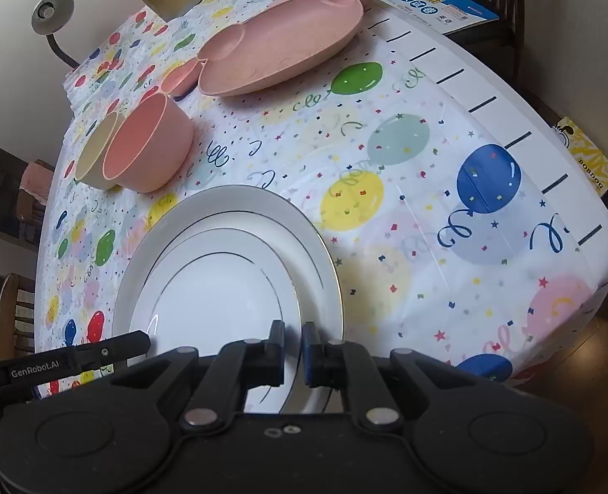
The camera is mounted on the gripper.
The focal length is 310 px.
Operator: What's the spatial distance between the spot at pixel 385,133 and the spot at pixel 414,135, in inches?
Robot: Approximately 0.8 in.
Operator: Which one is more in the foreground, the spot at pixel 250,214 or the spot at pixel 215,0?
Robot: The spot at pixel 250,214.
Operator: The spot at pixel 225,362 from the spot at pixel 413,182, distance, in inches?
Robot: Approximately 6.0 in.
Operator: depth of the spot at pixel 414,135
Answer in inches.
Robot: Approximately 7.4 in.
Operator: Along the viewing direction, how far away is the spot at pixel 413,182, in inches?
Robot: Approximately 7.1 in.
